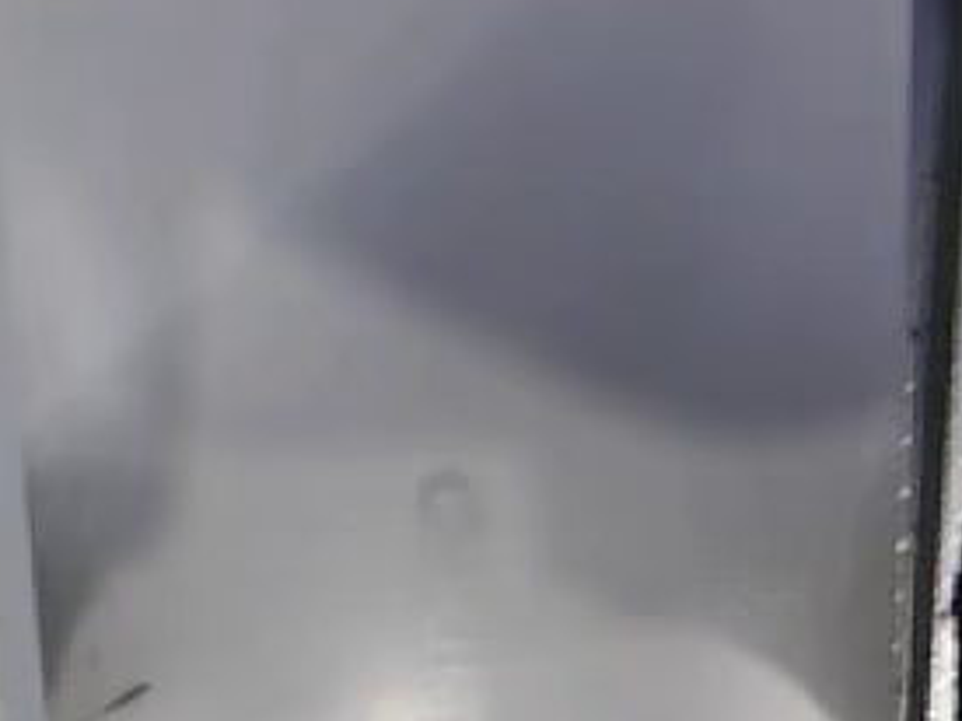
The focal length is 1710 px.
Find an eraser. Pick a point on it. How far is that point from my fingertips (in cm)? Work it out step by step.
Where the fingertips would meet: at (460, 632), depth ≈ 12.1 cm
Eraser: at (463, 376), depth ≈ 11.9 cm
Forward = object depth - fingertip depth = 11.9 - 12.1 = -0.2 cm
Right of the fingertips ≈ 0.0 cm
Down from the fingertips ≈ -1.8 cm
Total distance = √(forward² + right² + down²) = √((-0.2)² + 0.0² + (-1.8)²) = 1.8 cm
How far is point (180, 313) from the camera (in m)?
0.119
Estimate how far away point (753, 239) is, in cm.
11.6
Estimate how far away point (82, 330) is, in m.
0.120
